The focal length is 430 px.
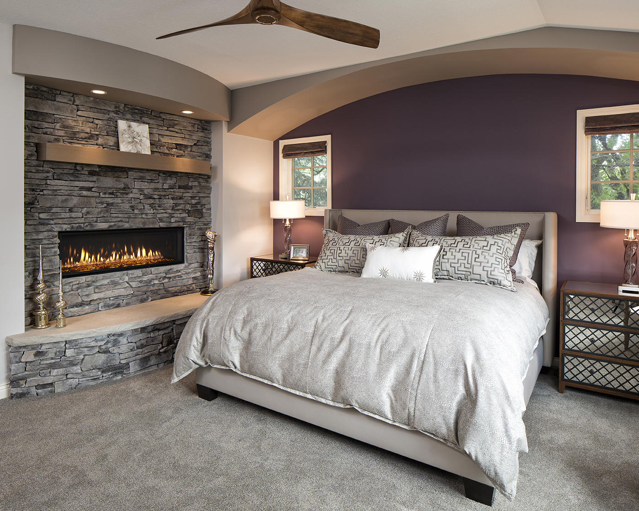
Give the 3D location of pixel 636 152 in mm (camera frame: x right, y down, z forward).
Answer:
(2495, -812, 3367)

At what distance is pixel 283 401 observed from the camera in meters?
2.50

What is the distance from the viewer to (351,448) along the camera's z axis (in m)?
2.32

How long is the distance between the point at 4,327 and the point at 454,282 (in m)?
3.21

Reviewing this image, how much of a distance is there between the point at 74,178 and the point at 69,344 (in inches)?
54.4

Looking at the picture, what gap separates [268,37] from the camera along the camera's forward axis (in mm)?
3223

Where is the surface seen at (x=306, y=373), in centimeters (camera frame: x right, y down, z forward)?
(-7, 63, 229)

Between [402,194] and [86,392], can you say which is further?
[402,194]

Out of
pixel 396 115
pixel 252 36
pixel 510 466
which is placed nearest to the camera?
pixel 510 466

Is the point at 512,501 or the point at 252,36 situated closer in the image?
the point at 512,501

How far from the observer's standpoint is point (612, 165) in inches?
135

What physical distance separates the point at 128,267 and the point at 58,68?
1760 millimetres

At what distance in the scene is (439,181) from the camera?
4164 millimetres

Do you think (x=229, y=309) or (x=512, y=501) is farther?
(x=229, y=309)

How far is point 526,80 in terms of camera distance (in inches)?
144

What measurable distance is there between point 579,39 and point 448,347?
2.42 meters

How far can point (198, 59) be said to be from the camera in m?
3.74

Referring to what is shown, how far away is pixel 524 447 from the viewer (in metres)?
1.72

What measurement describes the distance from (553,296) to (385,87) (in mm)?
2499

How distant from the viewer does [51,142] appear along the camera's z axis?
340 centimetres

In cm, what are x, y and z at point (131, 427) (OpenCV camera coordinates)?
(-112, 102, 256)

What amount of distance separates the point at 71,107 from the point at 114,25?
0.87 metres

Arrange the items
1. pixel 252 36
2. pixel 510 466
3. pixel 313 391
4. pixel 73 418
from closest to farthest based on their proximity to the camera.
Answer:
pixel 510 466 → pixel 313 391 → pixel 73 418 → pixel 252 36
